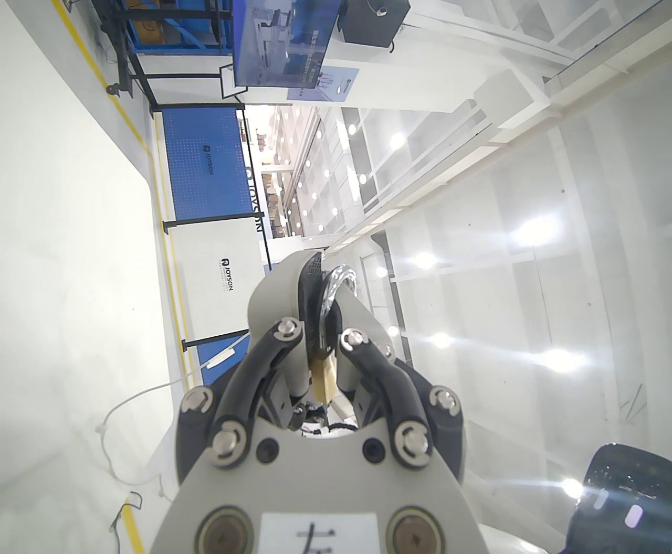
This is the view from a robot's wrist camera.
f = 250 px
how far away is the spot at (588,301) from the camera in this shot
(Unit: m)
3.974 m.
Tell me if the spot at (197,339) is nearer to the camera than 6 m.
Yes.
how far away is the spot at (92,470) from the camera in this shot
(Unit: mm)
277 mm.
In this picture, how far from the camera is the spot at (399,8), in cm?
244.7 cm.
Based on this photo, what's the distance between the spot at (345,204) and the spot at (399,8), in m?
3.934 m.
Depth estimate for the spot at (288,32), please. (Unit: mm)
1885 mm.
